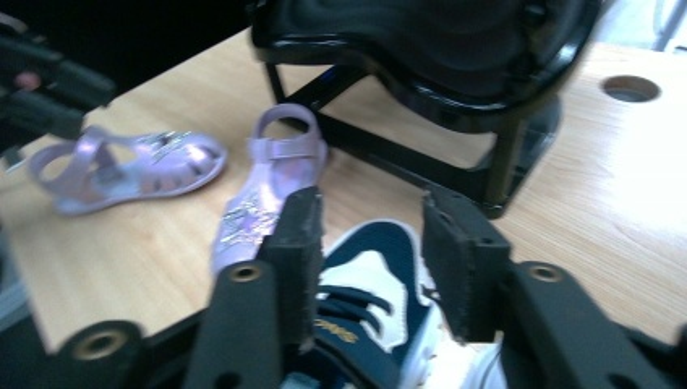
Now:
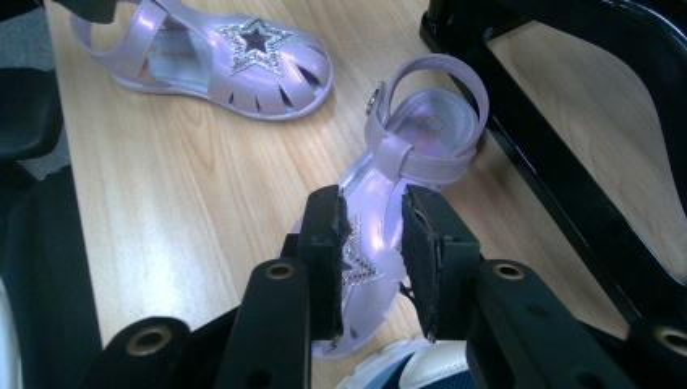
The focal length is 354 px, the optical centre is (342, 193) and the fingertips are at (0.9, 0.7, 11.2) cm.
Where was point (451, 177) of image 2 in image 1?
[306, 151]
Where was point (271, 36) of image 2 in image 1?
[175, 137]
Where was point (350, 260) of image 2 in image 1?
[256, 213]
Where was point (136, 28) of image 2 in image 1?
[79, 153]
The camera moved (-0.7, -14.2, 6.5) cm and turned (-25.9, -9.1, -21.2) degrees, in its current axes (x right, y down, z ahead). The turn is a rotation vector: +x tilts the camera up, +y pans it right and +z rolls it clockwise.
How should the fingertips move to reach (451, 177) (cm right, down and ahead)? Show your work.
Same point in image 1: (306, 151)
Lens distortion: small
With the camera's turn undone = (306, 151) rotated by (25.9, 9.1, 21.2) degrees = (415, -32)
Shift in y = -32 − 177 = -209 px
Pixels from centre = -32 − 193 = -225 px
Depth = (focal length × move down − pixels from centre × move ahead) ÷ shift = (354 × (-14.2) − (-225) × 6.5) ÷ (-209) = (-5026.8 − (-1462.5)) ÷ (-209) = -3564.3 ÷ (-209) = 17.1 cm
Right of the camera = (x − centre x) × depth ÷ focal length = (451 − 342) × 17.1 ÷ 354 = 5.3 cm
Down from the camera = (y − centre y) × depth ÷ focal length = (177 − 193) × 17.1 ÷ 354 = -0.8 cm
Offset = (right, down, depth) − fingertips = (5.3, -0.8, 17.1) − (0.9, 0.7, 11.2) = (4.4, -1.5, 5.9) cm
Is that point where the fingertips would close? no
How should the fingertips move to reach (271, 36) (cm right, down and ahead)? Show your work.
Same point in image 1: (175, 137)
Lens distortion: small
With the camera's turn undone = (175, 137) rotated by (25.9, 9.1, 21.2) degrees = (277, -103)
Shift in y = -103 − 36 = -139 px
Pixels from centre = -103 − 193 = -296 px
Depth = (focal length × move down − pixels from centre × move ahead) ÷ shift = (354 × (-14.2) − (-296) × 6.5) ÷ (-139) = (-5026.8 − (-1924)) ÷ (-139) = -3102.8 ÷ (-139) = 22.3 cm
Right of the camera = (x − centre x) × depth ÷ focal length = (271 − 342) × 22.3 ÷ 354 = -4.5 cm
Down from the camera = (y − centre y) × depth ÷ focal length = (36 − 193) × 22.3 ÷ 354 = -9.9 cm
Offset = (right, down, depth) − fingertips = (-4.5, -9.9, 22.3) − (0.9, 0.7, 11.2) = (-5.4, -10.6, 11.1) cm
Is that point where the fingertips would close? no
